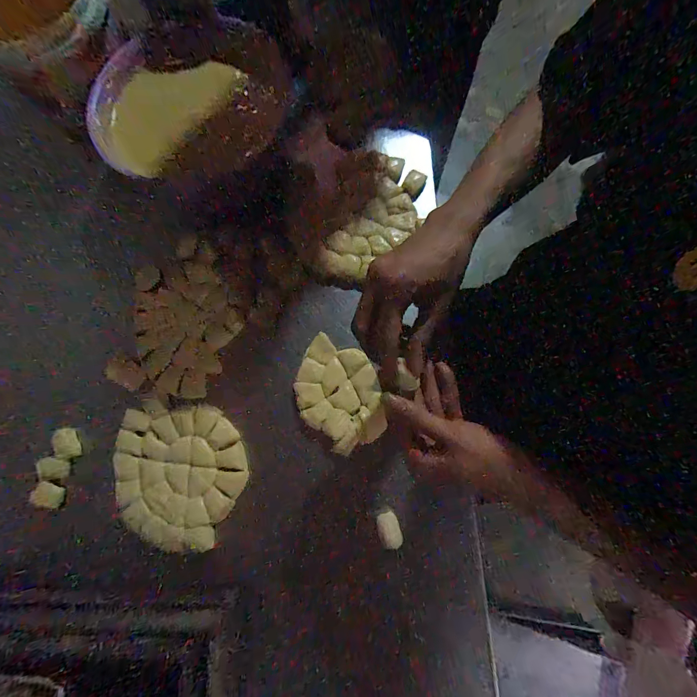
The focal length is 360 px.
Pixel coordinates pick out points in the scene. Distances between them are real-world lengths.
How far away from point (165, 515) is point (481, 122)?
0.762m

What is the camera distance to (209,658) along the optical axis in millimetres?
368

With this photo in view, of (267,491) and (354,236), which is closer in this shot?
(267,491)

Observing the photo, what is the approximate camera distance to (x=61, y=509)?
19.08 inches

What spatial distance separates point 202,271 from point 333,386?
256 mm

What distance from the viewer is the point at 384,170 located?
569 mm

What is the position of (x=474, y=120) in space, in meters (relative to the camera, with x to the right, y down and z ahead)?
(0.208, -0.376, 0.587)

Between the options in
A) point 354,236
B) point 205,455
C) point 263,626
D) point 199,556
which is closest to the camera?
point 263,626

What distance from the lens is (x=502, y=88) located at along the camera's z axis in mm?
549

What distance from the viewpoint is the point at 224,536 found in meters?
0.450

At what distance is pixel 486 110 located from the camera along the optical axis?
57.5 cm

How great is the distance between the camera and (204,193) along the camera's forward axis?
48.1 cm

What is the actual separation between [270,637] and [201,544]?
138 mm

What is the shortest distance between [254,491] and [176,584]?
0.426 feet

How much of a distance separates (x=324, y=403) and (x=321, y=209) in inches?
11.48

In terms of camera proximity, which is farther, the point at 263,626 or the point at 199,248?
the point at 199,248

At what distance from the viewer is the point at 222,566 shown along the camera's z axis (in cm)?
43.1

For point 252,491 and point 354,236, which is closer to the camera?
point 252,491

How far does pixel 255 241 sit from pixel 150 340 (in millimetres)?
213

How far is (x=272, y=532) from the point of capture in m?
0.445

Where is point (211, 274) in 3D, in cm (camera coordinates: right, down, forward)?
(-20.3, -10.9, 52.9)

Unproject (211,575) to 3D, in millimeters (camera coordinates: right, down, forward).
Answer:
(-163, 271, 425)

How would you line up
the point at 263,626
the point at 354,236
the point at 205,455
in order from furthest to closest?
the point at 354,236 > the point at 205,455 > the point at 263,626
